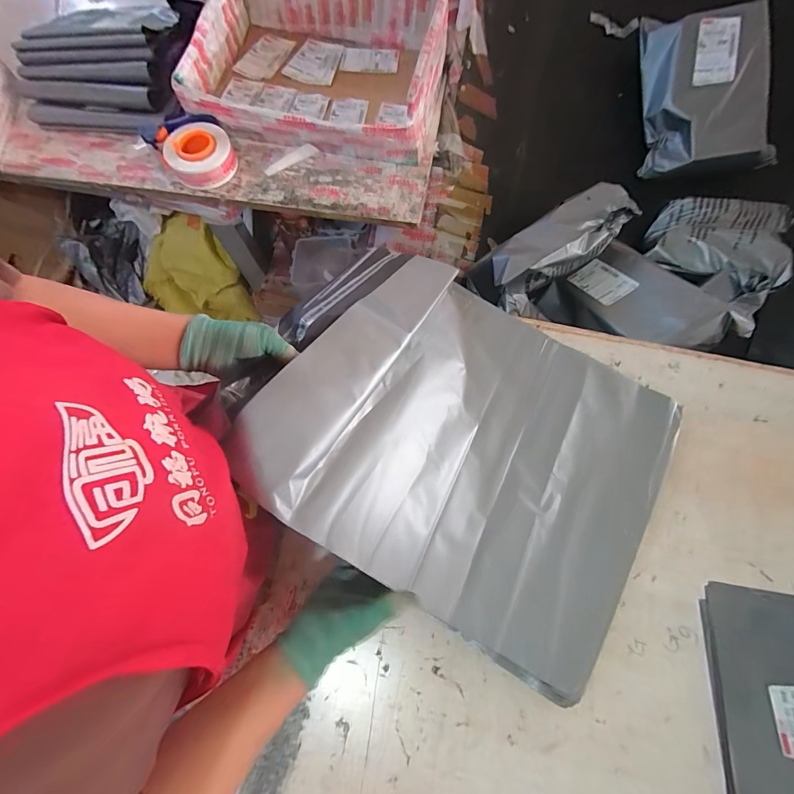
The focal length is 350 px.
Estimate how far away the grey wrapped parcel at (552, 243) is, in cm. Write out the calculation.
Edge pixels: (609, 183), (496, 306)
Actual size: about 36.2 cm
Apparent size = sqrt((609 - 496)^2 + (306 - 183)^2) = 167 px
Depth = focal length * actual size / apparent size = 350 * 36.2 / 167 = 75.9 cm
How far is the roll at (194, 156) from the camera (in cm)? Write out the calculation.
Edge pixels: (161, 156), (237, 156)
Actual size: about 16.3 cm
Apparent size = 237 - 161 = 76 px
Depth = focal length * actual size / apparent size = 350 * 16.3 / 76 = 75.1 cm
